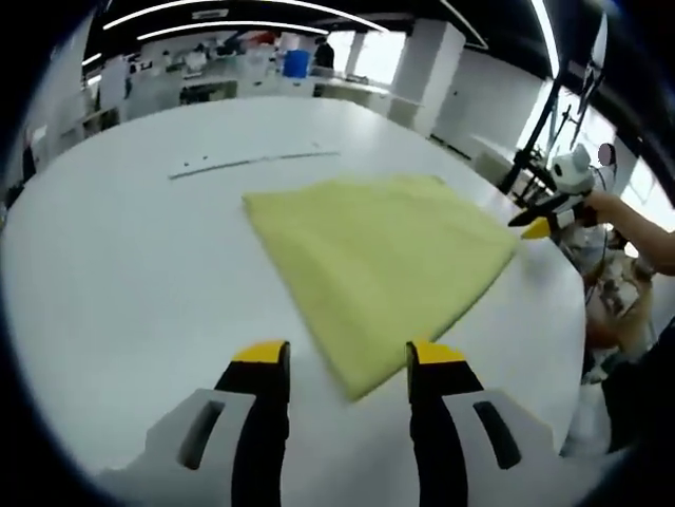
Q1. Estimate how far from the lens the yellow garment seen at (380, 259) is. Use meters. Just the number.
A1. 0.209

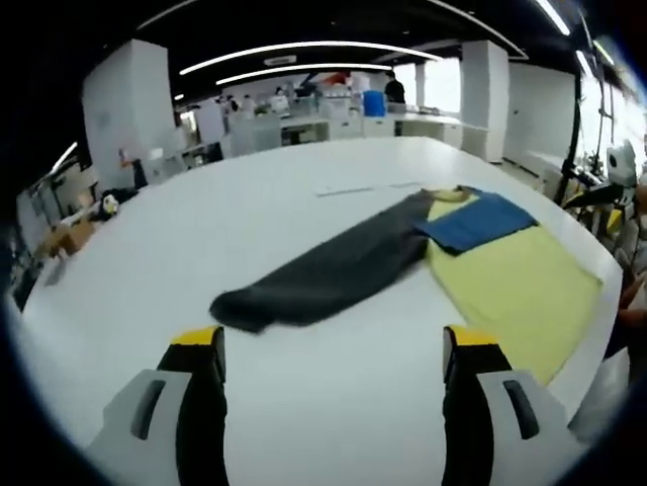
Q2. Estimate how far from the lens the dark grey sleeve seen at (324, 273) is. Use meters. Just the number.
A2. 0.266

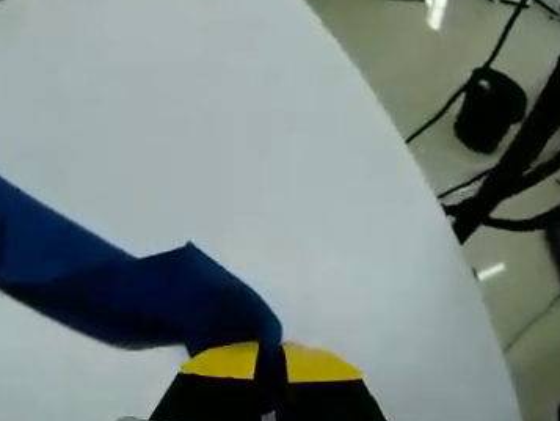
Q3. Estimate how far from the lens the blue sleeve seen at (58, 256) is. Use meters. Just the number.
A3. 0.148

